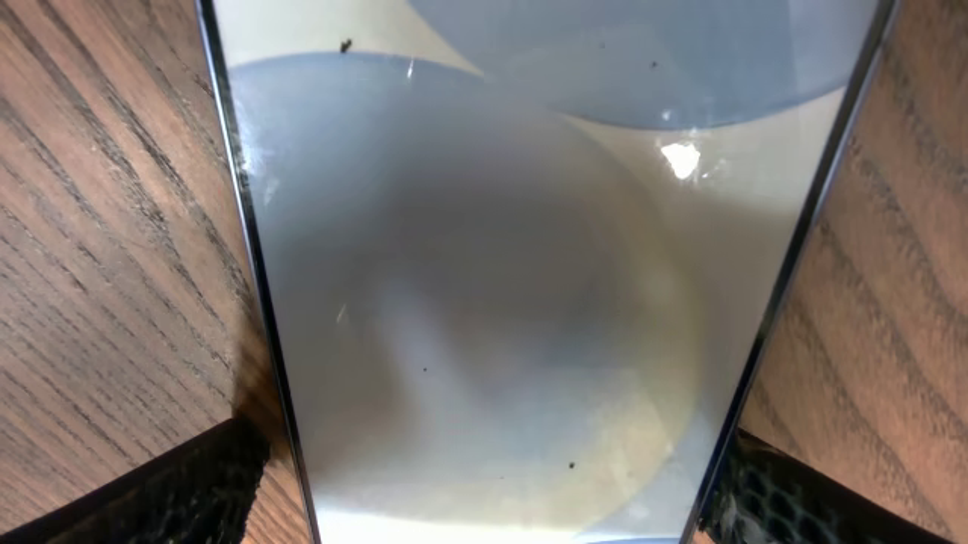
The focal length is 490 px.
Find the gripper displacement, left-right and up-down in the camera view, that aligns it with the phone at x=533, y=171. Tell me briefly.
Roughly 0.8 cm to the right and 5.5 cm up.

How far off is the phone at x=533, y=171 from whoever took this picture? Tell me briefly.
6.8 cm or so.

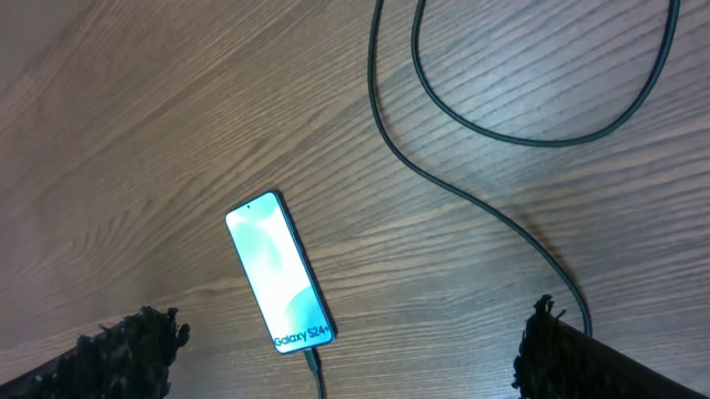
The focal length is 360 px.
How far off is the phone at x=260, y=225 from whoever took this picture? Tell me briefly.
36.4 cm or so.

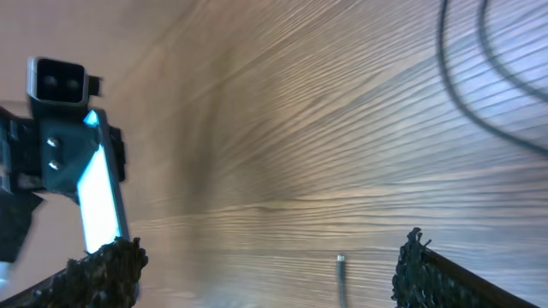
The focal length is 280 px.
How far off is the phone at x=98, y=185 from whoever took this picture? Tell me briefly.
23.2 cm or so.

